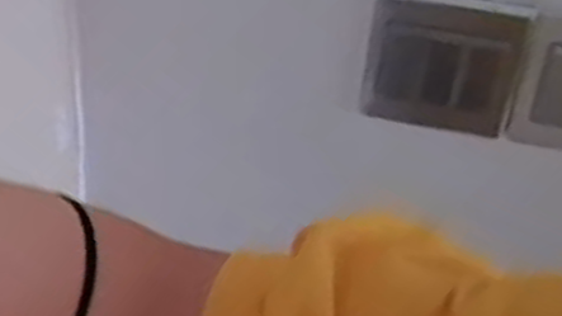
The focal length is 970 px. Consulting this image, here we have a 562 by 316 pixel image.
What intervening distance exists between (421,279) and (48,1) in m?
0.334

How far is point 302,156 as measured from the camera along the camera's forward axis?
2.018 ft

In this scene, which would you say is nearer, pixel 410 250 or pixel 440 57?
pixel 410 250

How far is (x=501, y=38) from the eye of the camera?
1.747ft

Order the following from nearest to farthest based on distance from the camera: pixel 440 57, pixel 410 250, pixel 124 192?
1. pixel 410 250
2. pixel 440 57
3. pixel 124 192

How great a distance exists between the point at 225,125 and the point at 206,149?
0.026 metres

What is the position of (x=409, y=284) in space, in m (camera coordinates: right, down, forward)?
(0.043, 0.043, 0.333)

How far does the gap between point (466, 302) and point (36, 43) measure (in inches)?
14.49

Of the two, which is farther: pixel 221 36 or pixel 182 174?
pixel 182 174

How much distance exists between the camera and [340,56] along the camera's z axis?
554 mm

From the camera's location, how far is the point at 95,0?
1.871 ft

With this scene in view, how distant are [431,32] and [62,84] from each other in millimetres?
238

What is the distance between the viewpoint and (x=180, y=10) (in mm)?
560

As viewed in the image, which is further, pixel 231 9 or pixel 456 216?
pixel 456 216

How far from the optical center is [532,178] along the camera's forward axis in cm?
58.2

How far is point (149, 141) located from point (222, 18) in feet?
0.389

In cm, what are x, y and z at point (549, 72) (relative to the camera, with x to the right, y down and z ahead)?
(14.4, -4.6, 53.6)

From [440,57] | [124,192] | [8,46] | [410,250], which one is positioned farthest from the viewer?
[124,192]

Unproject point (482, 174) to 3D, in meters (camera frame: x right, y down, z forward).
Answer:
(0.120, 0.010, 0.590)

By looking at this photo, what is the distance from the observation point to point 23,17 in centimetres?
58.4

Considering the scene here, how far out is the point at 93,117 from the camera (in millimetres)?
631

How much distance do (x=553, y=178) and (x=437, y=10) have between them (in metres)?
0.126

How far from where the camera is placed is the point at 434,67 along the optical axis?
54.8 centimetres
